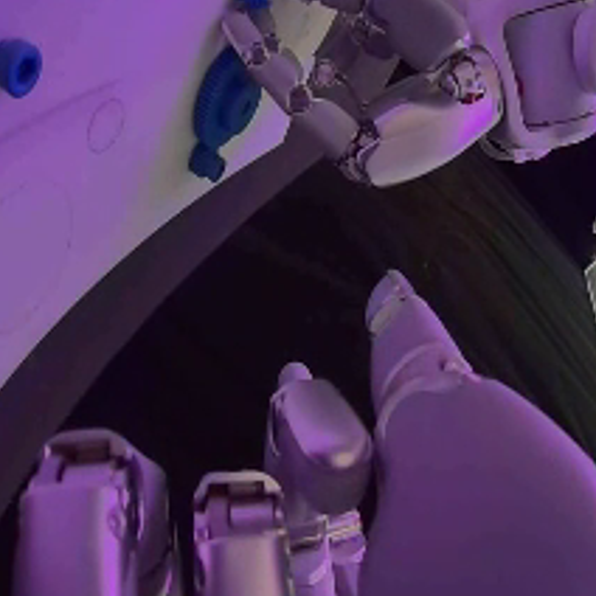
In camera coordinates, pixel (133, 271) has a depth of 12 inches.
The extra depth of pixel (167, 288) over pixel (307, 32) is 2 inches.
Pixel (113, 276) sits 11 inches from the camera.
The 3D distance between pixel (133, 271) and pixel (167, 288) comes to 2 inches.
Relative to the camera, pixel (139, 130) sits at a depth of 8 inches.
